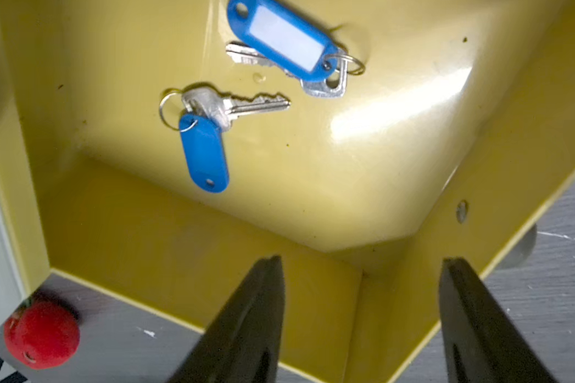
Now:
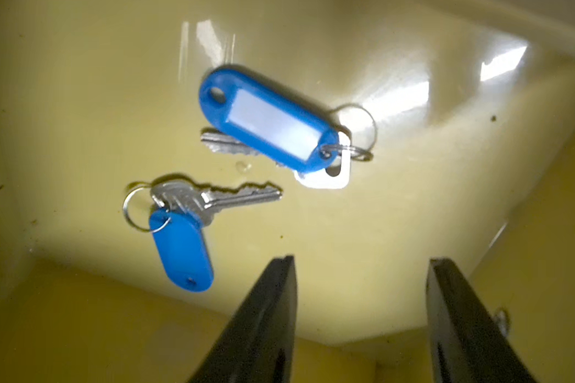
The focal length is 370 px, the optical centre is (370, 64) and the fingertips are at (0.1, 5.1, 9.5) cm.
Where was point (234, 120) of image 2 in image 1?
[253, 34]
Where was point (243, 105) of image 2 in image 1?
[261, 20]
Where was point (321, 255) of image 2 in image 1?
[319, 163]
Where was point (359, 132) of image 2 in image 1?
[355, 49]
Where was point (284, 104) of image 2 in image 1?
[294, 20]
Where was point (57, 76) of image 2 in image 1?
out of view
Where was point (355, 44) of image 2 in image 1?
out of view
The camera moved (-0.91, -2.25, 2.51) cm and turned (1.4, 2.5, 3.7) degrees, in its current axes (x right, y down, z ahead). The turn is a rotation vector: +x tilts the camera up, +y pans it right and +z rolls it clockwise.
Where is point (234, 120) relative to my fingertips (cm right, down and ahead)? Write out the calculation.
Match in image 1: (253, 34)
Lens distortion: small
With the camera's turn undone = (253, 34) rotated by (-1.4, -2.5, -3.7) degrees = (234, 51)
Disparity in y = 51 - 120 = -69 px
Pixels from centre = 51 - 64 = -13 px
Depth = (focal length · move down - pixels from centre · move ahead) / disparity = (370 · (-2.25) - (-13) · 2.51) / (-69) = (-832.5 - (-32.63)) / (-69) = -799.87 / (-69) = 11.6 cm
Right of the camera = (x - centre x) · depth / focal length = (234 - 370) · 11.6 / 370 = -4.3 cm
Down from the camera = (y - centre y) · depth / focal length = (120 - 64) · 11.6 / 370 = 1.8 cm
Offset = (right, down, depth) - fingertips = (-4.3, 1.8, 11.6) - (0.1, 5.1, 9.5) = (-4.4, -3.3, 2.1) cm
Would closing now pinch that exact spot? no
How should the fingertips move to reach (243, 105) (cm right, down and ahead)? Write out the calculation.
Match in image 1: (261, 20)
Lens distortion: small, but non-square pixels can throw off triangulation
Depth ≈ 12.1 cm
Right of the camera = (x - centre x) · depth / focal length = (243 - 370) · 12.1 / 370 = -4.2 cm
Down from the camera = (y - centre y) · depth / focal length = (105 - 64) · 12.1 / 370 = 1.3 cm
Offset = (right, down, depth) - fingertips = (-4.2, 1.3, 12.1) - (0.1, 5.1, 9.5) = (-4.3, -3.8, 2.6) cm
Would closing now pinch that exact spot? no
